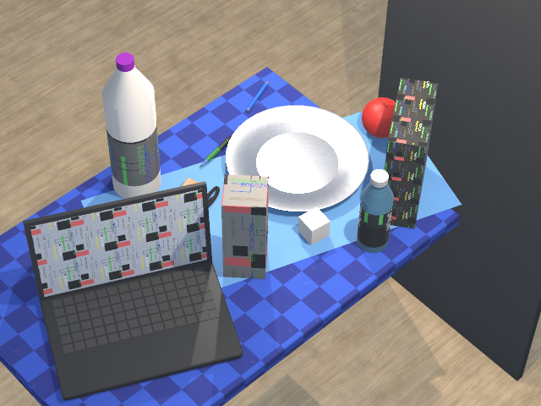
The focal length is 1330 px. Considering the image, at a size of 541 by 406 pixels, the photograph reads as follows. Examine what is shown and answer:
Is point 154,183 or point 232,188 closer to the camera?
point 232,188

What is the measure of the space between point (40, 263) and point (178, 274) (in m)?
0.242

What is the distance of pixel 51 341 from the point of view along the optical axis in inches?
86.42

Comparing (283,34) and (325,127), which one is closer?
(325,127)

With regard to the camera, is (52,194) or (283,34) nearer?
(52,194)

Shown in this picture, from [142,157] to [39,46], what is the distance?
177.8 centimetres

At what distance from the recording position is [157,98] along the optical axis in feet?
12.668

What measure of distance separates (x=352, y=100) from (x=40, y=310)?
5.903 feet

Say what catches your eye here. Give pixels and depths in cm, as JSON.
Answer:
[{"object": "laptop", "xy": [130, 290], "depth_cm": 226.4}, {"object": "pen", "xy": [216, 150], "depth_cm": 247.7}]

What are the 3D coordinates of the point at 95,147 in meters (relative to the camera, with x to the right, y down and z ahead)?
(-0.490, -0.155, 3.734)

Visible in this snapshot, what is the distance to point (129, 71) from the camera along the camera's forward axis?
2.204m

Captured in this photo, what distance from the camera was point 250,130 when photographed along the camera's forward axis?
8.215 ft

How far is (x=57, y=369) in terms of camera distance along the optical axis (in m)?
2.160

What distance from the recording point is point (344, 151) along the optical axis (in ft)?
8.137

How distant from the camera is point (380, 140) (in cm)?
251.1

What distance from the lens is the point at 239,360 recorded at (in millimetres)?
2189

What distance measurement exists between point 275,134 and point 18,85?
158.2 cm

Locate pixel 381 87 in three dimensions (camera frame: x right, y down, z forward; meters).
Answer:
(0.253, -0.263, 3.027)
